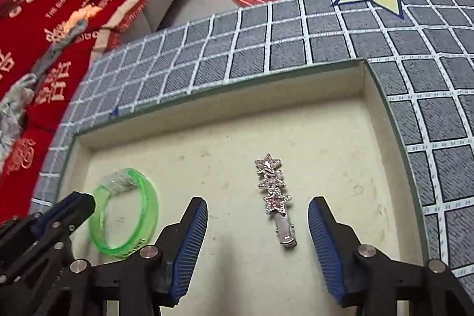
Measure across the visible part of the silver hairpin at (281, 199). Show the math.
True size ≈ 1.6 cm
Opposite edges: (266, 204), (290, 197)
Size in the image = √((290 - 266)² + (204 - 197)²) = 25 px
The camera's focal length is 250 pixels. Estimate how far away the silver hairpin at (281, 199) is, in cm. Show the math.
Depth = focal length × true size / size in the image = 250 × 1.6 / 25 = 16.0 cm
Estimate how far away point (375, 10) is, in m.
0.221
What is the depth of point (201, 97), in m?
0.181
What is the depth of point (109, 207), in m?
0.195
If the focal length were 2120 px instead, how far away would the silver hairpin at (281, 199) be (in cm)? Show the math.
Depth = focal length × true size / size in the image = 2120 × 1.6 / 25 = 135.7 cm
